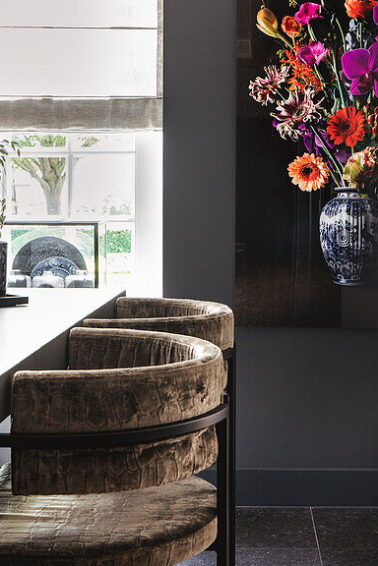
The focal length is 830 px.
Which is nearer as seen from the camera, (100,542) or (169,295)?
(100,542)

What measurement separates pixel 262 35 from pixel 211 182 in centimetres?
66

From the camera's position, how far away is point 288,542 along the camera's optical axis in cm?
323

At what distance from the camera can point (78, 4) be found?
3.54 m

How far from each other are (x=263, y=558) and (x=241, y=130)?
1680 millimetres

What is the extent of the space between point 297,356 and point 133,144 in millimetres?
1168

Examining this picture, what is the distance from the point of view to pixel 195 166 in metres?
3.54

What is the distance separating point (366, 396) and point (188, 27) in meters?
1.76

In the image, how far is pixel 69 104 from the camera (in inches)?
141

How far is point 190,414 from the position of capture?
140cm

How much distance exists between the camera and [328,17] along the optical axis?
134 inches

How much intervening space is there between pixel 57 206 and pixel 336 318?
1.31 metres

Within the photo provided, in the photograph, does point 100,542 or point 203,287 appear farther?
point 203,287

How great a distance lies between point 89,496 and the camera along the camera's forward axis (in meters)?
1.75

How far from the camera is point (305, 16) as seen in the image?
3394 millimetres

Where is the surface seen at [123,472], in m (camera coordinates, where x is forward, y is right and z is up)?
(1.36, -0.10, -0.30)

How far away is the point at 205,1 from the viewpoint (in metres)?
3.48

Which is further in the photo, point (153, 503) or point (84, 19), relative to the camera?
point (84, 19)

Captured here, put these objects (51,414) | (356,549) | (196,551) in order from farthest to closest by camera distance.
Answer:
(356,549) > (196,551) > (51,414)

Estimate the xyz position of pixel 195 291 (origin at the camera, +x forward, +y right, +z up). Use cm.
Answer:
(358, 3, -3)

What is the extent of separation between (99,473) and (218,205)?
231 centimetres

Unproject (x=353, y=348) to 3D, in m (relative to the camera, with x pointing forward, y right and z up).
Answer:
(3.56, 0.71, -0.28)

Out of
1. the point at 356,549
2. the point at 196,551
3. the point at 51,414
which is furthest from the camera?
the point at 356,549
